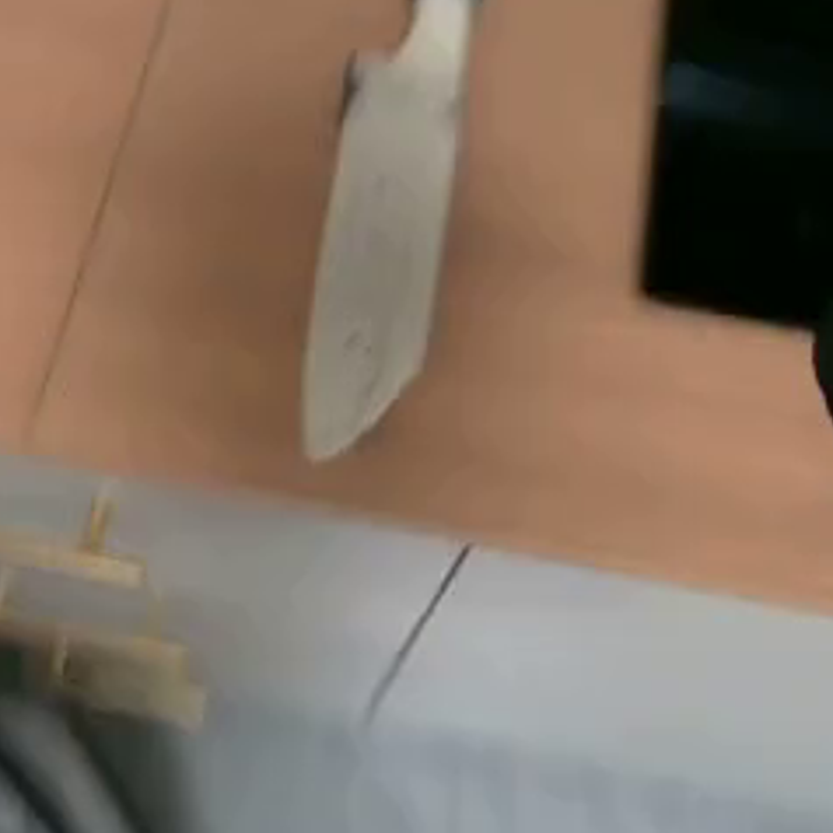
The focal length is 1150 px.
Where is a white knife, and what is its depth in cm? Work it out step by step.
Location: (390, 187)
Opposite edges: (341, 139), (452, 156)
Apparent size = sqrt((452 - 341)^2 + (156 - 139)^2) = 112 px
Physical size ≈ 4.0 cm
Distance from the camera = focal length * physical size / apparent size = 1150 * 4.0 / 112 = 41.1 cm
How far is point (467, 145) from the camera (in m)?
0.428
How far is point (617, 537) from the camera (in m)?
0.371
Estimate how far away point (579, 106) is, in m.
0.439
